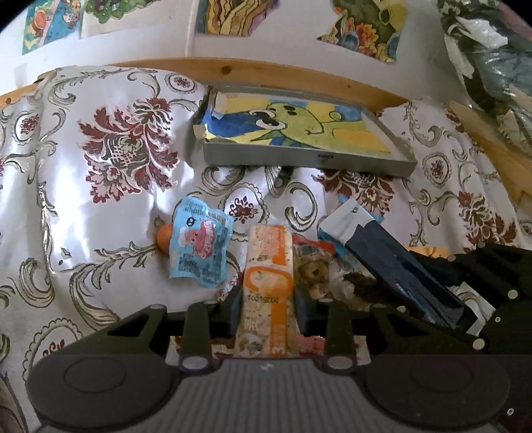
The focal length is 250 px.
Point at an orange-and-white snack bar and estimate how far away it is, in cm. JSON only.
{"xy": [268, 266], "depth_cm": 16.2}
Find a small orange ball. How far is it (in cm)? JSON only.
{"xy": [164, 238], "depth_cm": 23.2}
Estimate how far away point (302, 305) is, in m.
0.117
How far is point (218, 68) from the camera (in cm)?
42.5
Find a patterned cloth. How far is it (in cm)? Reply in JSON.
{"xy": [100, 200], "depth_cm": 22.5}
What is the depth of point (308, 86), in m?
0.478
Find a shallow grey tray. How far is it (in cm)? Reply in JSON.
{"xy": [309, 160], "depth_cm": 33.0}
